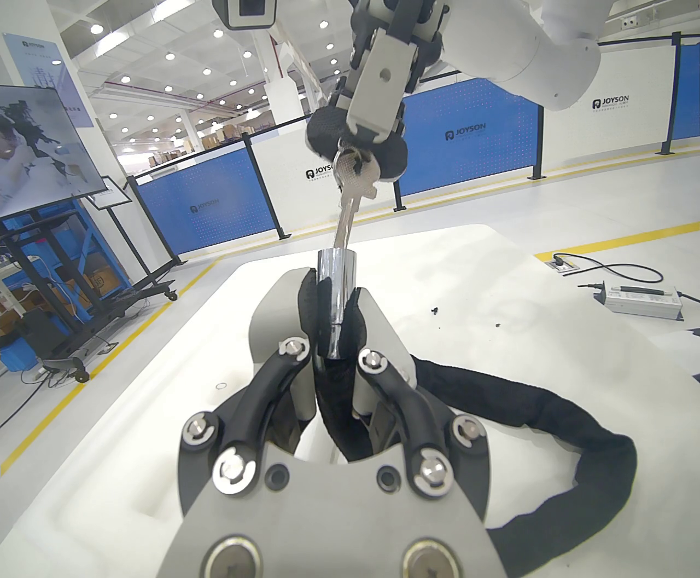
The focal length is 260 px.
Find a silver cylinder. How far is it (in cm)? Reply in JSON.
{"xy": [334, 273], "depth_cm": 12.3}
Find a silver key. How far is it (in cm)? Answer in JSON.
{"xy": [356, 169], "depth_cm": 12.9}
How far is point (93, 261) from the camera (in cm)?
241.2
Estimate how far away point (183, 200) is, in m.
3.09
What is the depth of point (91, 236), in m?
2.40
